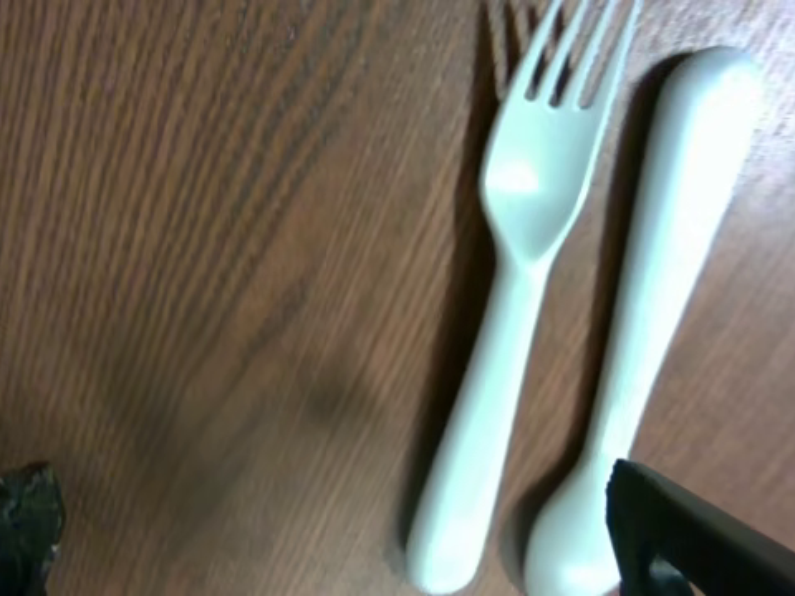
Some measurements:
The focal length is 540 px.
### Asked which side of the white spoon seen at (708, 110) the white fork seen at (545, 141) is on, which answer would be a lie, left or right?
Right

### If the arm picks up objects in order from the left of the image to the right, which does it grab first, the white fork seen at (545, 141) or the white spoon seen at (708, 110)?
The white fork

